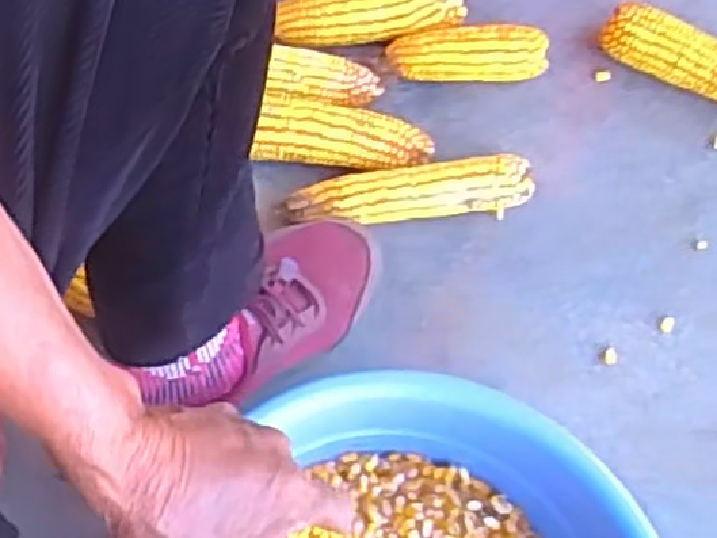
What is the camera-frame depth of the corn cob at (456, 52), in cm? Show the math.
Edge pixels: (383, 52), (547, 52)
Physical size parallel to the image plane: about 13.8 cm
Size in the image = 547 - 383 = 164 px
Focal length: about 970 px
Distance from the camera = focal length * physical size / size in the image = 970 * 13.8 / 164 = 81.6 cm
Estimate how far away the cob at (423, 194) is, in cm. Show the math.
Edge pixels: (283, 201), (534, 187)
Physical size parallel to the image plane: about 19.4 cm
Size in the image = sqrt((534 - 283)^2 + (201 - 187)^2) = 251 px
Distance from the camera = focal length * physical size / size in the image = 970 * 19.4 / 251 = 75.0 cm
